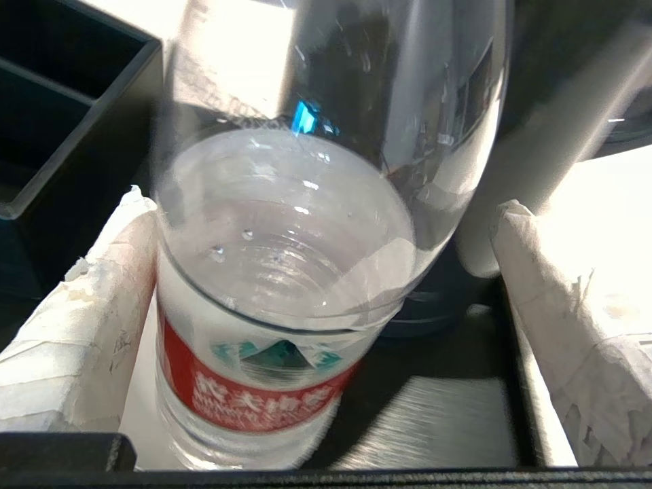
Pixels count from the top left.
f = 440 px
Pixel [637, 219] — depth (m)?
0.345 m
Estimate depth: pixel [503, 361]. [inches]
8.9 in
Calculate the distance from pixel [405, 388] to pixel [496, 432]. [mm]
44 mm
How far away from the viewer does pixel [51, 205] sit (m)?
0.179 m
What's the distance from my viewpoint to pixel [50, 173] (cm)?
17.4 cm
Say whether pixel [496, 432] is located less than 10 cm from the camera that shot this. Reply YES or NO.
NO
